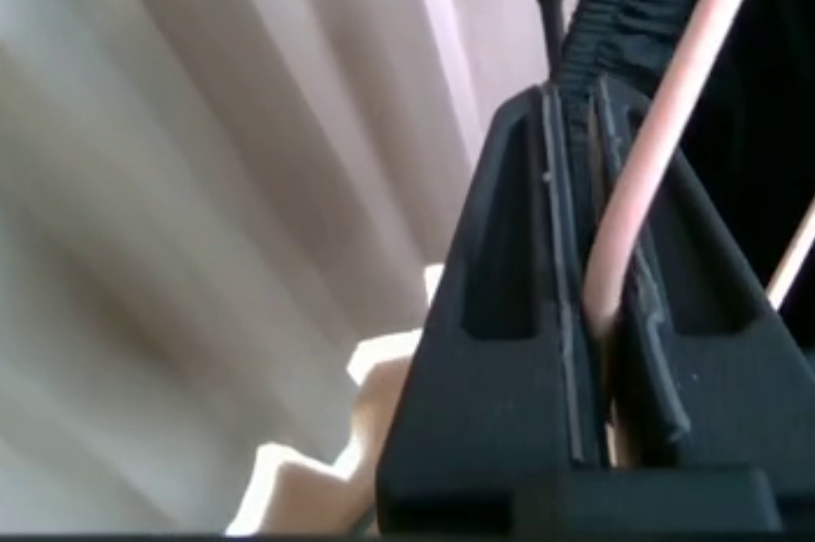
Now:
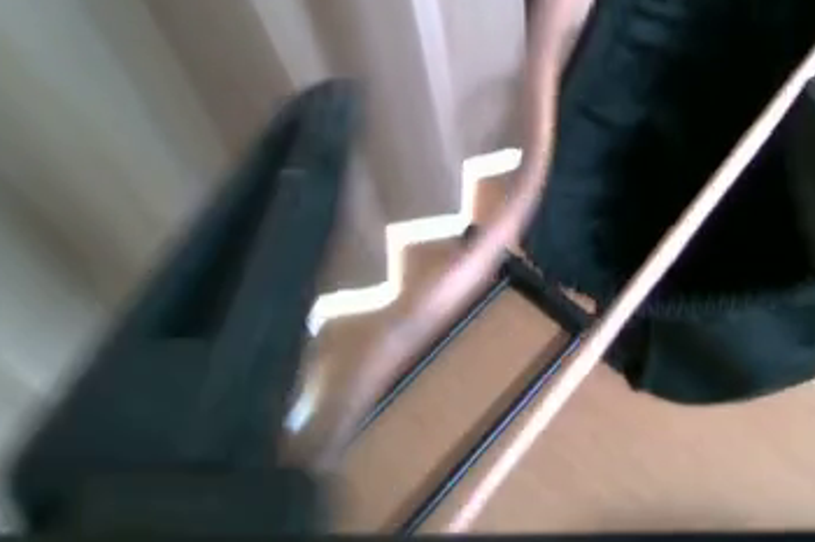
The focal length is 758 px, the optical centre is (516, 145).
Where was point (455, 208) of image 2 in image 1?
hidden
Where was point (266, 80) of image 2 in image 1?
[302, 135]
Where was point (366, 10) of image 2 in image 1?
[395, 62]
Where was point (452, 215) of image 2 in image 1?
hidden
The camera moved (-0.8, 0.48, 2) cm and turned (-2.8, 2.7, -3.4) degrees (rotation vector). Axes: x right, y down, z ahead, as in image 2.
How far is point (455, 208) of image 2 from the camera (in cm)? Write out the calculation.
Match in image 1: hidden, so can't triangulate
Depth by eye ~ 141.3 cm
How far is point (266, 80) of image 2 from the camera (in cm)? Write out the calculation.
Match in image 1: (302, 135)
Lens distortion: small
Without the rotation = (302, 135) rotated by (2.8, -2.7, 3.4) degrees = (264, 84)
Disparity in y = 84 - 80 = 4 px, too small to triangulate
Depth by eye ~ 93.9 cm
